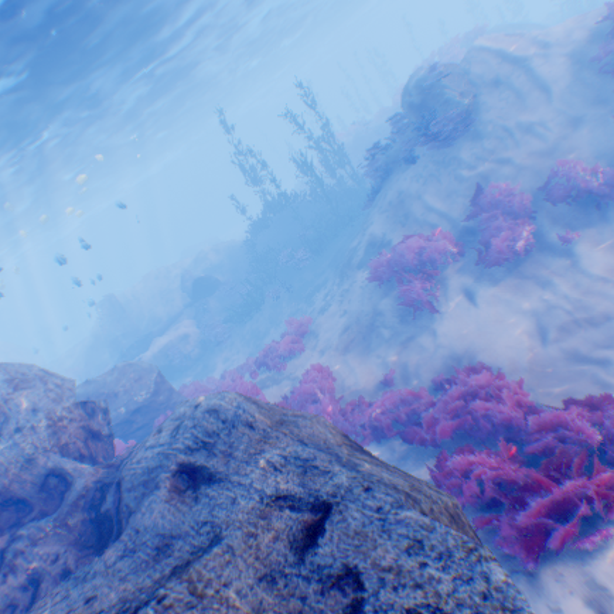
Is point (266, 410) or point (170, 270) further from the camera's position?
point (170, 270)

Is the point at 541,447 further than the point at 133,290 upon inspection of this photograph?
No

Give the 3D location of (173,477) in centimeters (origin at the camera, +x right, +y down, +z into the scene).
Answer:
(-153, 191, 516)

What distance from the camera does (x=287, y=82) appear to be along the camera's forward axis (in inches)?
3044

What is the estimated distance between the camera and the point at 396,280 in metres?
12.3

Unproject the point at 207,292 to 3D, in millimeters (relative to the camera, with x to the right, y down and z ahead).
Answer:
(-5993, -941, 26578)

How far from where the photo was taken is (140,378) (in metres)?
14.6

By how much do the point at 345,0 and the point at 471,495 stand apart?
162 ft

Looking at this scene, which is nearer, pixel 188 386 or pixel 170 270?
pixel 188 386

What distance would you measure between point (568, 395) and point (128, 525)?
6.89 m

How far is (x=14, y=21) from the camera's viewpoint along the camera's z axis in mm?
12279

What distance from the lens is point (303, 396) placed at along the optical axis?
37.1 ft

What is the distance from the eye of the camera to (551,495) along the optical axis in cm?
540

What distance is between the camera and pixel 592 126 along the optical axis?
38.9 ft

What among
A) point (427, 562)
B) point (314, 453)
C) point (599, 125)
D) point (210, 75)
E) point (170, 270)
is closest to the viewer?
point (427, 562)

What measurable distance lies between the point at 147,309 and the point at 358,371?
23137 millimetres

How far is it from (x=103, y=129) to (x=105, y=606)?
3066 cm

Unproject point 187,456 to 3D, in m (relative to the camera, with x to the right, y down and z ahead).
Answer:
(-1.39, 1.70, 5.25)

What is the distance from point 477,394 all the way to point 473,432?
103 cm

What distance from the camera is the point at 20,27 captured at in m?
12.7

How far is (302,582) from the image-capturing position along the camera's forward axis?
3.43 meters

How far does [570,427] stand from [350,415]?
4.66 m

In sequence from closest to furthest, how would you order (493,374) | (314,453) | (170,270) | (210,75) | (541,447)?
(314,453) → (541,447) → (493,374) → (170,270) → (210,75)
